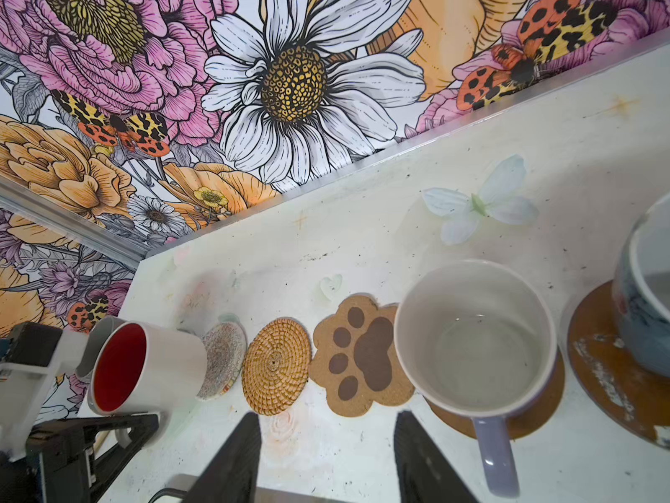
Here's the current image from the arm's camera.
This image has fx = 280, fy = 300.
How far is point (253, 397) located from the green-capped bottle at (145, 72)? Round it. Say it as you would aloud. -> Not found.
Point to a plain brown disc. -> (542, 418)
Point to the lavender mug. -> (476, 339)
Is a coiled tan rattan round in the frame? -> Yes.
